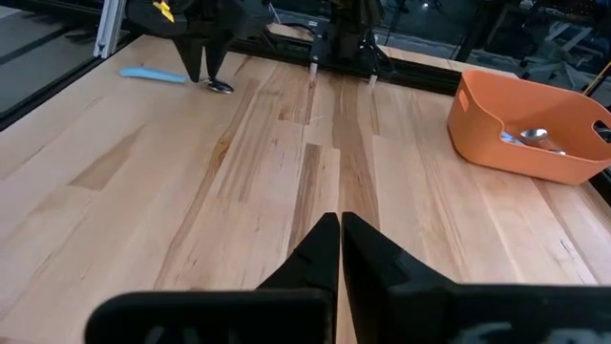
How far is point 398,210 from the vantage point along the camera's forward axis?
33.3cm

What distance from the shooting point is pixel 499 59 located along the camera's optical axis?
3308 millimetres

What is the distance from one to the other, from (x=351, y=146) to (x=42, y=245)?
32.2 centimetres

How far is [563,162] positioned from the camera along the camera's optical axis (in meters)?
0.388

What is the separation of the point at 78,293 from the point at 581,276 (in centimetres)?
44.7

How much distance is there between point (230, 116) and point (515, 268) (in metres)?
0.364

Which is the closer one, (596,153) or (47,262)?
(47,262)

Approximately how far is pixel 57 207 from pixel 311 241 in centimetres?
28.8

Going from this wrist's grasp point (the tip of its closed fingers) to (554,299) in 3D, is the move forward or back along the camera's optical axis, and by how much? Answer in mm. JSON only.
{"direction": "back", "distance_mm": 74}

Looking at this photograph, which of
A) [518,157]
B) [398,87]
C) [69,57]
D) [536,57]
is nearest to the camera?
[518,157]

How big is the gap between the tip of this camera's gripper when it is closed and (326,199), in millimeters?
218

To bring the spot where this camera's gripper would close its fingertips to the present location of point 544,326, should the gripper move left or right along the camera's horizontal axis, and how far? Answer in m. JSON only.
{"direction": "right", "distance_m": 0.017}

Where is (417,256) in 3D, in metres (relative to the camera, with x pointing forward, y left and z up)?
(0.293, -0.101, -0.080)

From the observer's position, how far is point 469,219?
1.119 ft

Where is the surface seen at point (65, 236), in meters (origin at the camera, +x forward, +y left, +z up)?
(0.248, 0.199, -0.052)

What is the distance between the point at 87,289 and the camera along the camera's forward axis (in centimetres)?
22.2

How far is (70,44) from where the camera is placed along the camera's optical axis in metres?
0.470

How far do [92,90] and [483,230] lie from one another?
50.2 cm

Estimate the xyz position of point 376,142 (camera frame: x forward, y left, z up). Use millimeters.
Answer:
(417, -88, 40)

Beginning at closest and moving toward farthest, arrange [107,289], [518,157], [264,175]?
[107,289] < [264,175] < [518,157]

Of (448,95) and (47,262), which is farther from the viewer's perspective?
(448,95)

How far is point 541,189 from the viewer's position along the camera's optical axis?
0.403m

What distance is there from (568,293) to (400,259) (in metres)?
0.036

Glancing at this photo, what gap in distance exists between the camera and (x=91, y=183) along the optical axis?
0.290m

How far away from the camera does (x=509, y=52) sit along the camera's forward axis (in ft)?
10.878

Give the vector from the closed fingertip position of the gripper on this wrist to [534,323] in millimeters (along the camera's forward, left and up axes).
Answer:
(-74, -15, 1)

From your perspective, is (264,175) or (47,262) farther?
(264,175)
